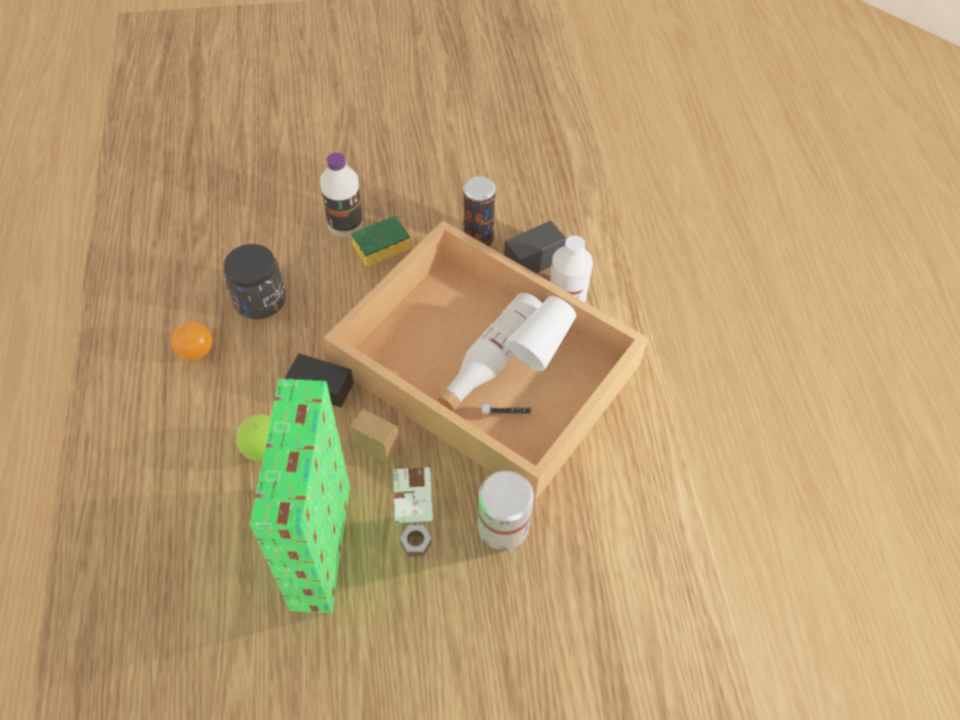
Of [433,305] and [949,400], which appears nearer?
[433,305]

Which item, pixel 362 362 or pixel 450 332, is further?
pixel 450 332

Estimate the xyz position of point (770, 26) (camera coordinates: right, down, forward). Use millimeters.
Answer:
(1056, -1212, 3394)

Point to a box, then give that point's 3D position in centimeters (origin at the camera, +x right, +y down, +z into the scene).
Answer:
(302,496), at (-19.9, 15.3, 104.9)

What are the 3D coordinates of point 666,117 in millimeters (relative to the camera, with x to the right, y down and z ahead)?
(623, -810, 3120)

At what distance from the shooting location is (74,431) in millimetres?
1422

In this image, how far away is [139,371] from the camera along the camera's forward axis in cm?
148.3

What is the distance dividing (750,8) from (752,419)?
5.803ft

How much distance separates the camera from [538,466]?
1320 millimetres

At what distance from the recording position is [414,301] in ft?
5.137

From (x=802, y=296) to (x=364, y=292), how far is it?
5.269ft

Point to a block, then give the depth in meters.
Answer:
(323, 371), 1.439 meters

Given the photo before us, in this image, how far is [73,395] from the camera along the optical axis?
57.36 inches

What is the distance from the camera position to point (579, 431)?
54.23 inches

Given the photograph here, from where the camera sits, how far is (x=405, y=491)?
1376mm

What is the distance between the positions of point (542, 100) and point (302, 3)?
22.99 inches

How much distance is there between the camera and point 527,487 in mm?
1263

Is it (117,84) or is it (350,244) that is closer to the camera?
(350,244)

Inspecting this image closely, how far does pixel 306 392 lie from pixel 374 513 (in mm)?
302
